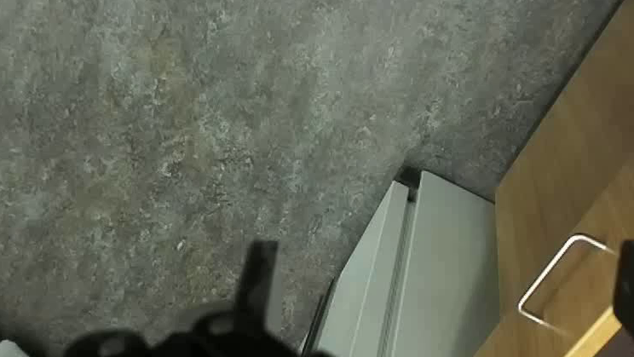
What is the distance between the spot at pixel 96,262 and the spot at pixel 79,102, measured point to point? (Unit: meters) A rough figure will do. Format: JSON
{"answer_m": 0.5}
What's the camera's distance to the spot at pixel 530,65? (Unit: meters) A rough figure will do. Format: JSON
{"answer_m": 1.3}
Find the distance between the spot at pixel 269,86 and the camera. (Unit: meters) A rough figure will do. Format: JSON
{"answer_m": 1.4}
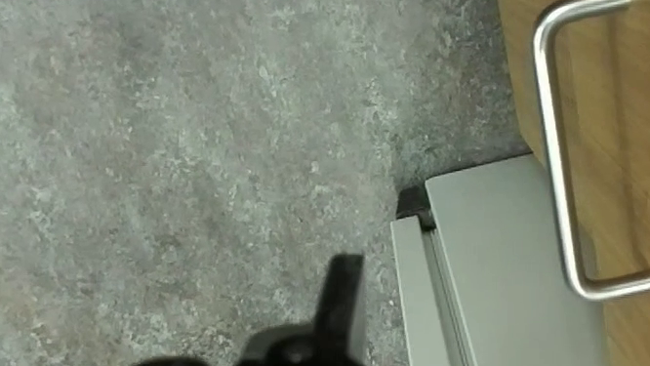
What is the distance between the spot at pixel 209,184 and the grey panel @ 521,302, measured point to point? (Unit: meters) A rough figure will do. Format: JSON
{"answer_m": 0.5}
What's the camera's distance to the grey panel @ 521,302? (Unit: meters) A rough figure will do. Format: JSON
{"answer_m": 0.7}
Find the distance between the handle @ 553,136 and the camera. (Unit: meters) A rough figure will do. Format: JSON
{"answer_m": 0.2}
